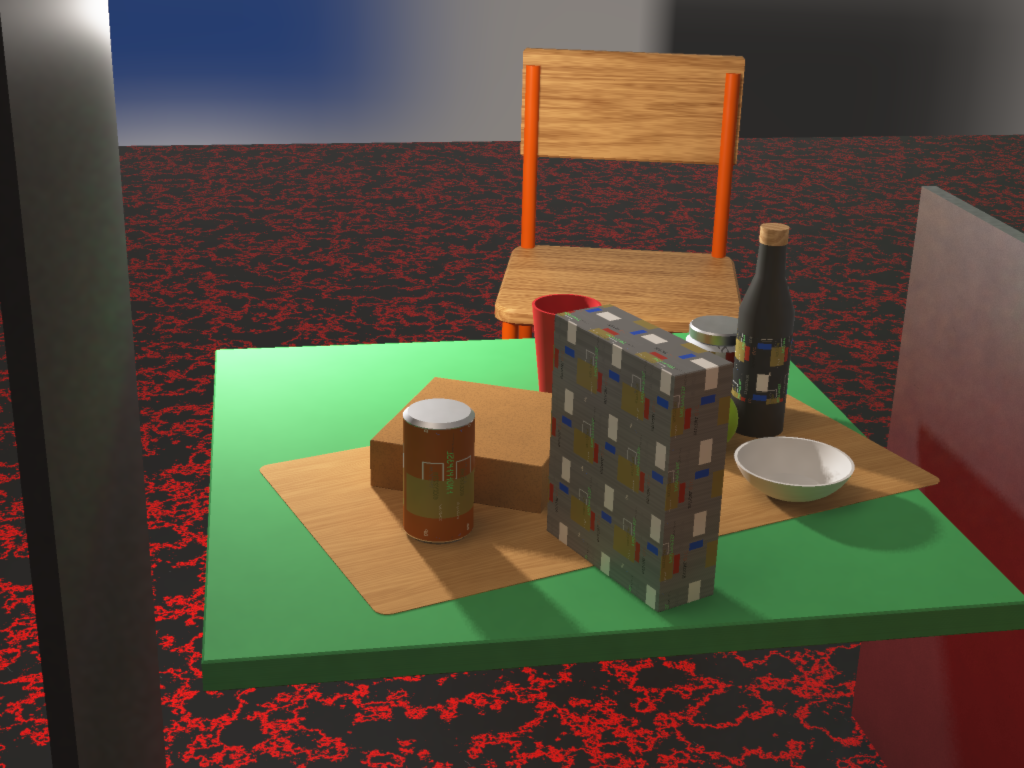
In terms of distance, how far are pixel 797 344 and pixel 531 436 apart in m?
2.415

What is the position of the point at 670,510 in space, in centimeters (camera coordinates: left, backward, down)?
(-13.1, -118.7, 10.5)

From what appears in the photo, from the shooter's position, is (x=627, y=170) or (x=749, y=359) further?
(x=627, y=170)

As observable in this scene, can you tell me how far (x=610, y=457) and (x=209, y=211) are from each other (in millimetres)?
3795

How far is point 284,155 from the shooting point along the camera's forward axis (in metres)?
5.618

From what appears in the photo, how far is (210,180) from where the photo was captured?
17.101 feet

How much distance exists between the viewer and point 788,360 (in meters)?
1.553

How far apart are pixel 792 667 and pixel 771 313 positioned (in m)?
0.964

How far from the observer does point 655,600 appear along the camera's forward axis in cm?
121.9

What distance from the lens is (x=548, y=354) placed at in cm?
163.2

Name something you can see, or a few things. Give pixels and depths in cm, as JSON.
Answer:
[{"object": "can", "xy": [438, 470], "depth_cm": 129.2}, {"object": "bottle", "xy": [764, 340], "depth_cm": 153.0}]

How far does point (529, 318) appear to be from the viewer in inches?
98.58

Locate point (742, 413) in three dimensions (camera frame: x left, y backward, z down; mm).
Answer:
(-253, -1569, 32)

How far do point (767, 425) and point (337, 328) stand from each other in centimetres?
232.0

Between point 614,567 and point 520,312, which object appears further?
point 520,312

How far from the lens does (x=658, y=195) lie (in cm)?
517.1

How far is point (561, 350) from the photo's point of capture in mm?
1275

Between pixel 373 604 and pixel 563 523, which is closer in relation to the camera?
pixel 373 604
